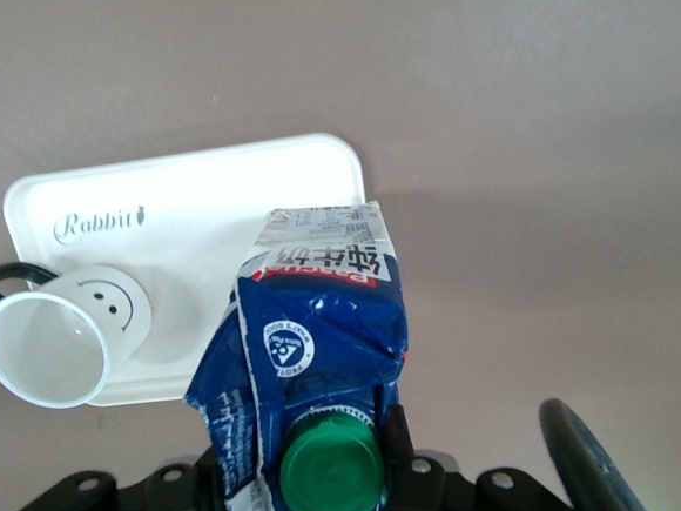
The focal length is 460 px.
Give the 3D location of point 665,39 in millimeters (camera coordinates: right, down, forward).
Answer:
(248, -165, 341)

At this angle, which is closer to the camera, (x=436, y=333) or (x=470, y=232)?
(x=470, y=232)

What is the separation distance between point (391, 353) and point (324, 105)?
0.272 meters

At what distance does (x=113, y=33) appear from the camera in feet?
1.186

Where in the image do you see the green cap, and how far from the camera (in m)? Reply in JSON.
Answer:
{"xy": [331, 469], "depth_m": 0.129}

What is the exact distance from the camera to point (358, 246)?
21.6cm

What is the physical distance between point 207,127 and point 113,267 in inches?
6.03

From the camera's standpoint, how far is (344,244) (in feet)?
0.712

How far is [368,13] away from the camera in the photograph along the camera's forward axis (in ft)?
1.141

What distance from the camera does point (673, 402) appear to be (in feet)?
1.388

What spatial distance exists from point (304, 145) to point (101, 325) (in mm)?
209

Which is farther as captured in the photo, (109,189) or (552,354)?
(552,354)

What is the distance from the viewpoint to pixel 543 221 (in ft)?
1.257

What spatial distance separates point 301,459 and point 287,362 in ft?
0.092

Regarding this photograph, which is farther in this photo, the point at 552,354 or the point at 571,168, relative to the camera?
the point at 552,354

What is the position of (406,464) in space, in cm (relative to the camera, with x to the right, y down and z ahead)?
(1.7, 5.4, 11.6)

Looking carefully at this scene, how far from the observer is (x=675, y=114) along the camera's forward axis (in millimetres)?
355

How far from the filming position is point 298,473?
0.128 metres
